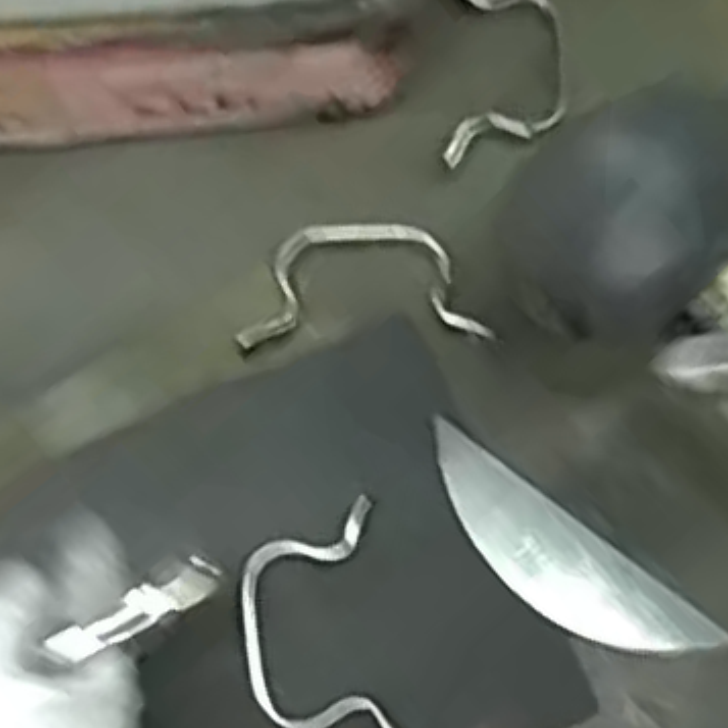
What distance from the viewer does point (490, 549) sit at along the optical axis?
1.620ft

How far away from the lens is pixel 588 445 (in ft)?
1.700

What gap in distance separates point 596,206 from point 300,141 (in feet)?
0.736

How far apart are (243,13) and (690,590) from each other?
0.284m

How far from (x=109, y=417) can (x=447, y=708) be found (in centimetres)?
18.0

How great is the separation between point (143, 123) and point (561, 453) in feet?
0.737

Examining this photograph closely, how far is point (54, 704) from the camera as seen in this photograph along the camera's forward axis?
1.090ft

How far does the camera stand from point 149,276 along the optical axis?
53.9 centimetres

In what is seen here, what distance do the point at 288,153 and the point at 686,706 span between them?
0.957ft

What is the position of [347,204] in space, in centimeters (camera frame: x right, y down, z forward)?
(-0.7, -6.9, 55.5)

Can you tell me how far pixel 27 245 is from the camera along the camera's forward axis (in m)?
0.541

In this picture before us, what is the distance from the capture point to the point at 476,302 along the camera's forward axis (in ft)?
1.724

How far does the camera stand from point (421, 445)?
1.646 ft

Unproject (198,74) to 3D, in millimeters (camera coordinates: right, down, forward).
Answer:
(-67, -117, 516)

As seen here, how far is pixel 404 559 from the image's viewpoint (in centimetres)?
48.6

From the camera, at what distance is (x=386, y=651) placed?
0.474 m

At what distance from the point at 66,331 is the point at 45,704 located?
0.750 feet

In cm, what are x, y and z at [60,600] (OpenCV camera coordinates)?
(-8.5, 6.7, 34.9)

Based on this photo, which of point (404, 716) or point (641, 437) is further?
point (641, 437)
